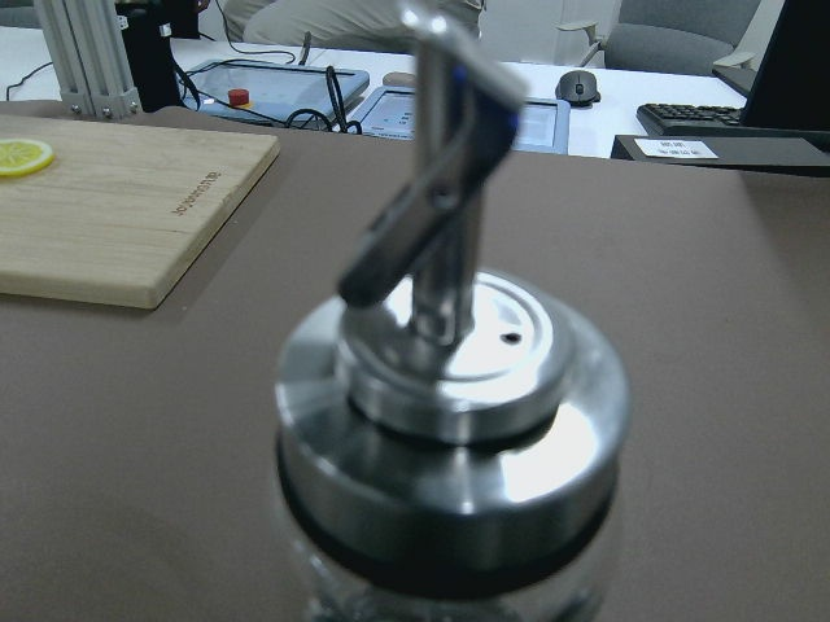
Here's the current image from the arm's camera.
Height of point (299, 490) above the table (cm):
8.6
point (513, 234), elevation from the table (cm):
0.0
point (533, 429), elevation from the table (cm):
10.3
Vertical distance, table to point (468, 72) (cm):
19.0
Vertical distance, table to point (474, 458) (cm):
10.3
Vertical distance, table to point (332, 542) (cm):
7.9
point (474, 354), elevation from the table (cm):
12.0
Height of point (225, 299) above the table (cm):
0.0
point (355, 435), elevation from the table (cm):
10.3
